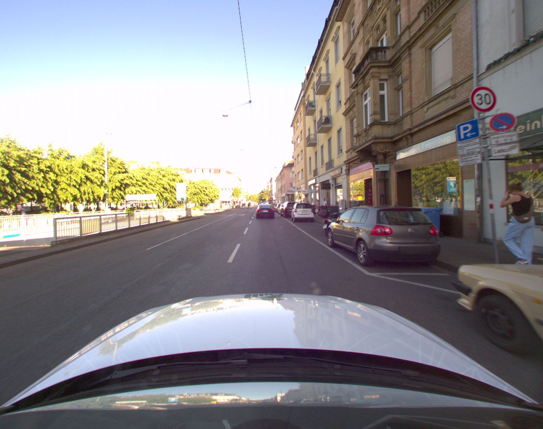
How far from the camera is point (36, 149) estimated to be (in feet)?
67.9

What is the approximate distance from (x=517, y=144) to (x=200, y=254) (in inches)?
308

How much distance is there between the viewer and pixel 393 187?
12470 millimetres

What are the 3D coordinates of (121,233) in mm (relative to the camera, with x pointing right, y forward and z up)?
(-8208, 12767, -1050)

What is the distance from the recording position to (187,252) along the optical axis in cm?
749

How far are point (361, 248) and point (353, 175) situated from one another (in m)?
12.5

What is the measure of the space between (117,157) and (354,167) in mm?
27139

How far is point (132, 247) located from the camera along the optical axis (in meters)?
8.97

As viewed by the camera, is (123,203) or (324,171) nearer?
(324,171)

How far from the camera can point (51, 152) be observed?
21.8 metres

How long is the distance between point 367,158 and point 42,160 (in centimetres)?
2701

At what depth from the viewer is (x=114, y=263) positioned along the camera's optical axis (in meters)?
6.31

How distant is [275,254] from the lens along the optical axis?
23.5 ft

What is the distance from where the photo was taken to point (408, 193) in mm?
12235

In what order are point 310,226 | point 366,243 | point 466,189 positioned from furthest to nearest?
point 310,226, point 466,189, point 366,243

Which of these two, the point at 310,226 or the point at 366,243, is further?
the point at 310,226

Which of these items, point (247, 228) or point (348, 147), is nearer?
point (247, 228)

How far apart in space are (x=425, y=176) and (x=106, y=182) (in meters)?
30.2

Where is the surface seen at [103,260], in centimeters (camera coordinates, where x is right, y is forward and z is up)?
(-483, 672, -130)

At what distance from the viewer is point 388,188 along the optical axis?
1388 cm

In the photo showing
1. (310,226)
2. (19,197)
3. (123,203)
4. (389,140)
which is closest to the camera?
(389,140)

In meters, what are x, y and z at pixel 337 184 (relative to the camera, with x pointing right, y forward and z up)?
(6.07, 22.38, 2.80)

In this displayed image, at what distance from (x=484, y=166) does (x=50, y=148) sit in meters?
31.2
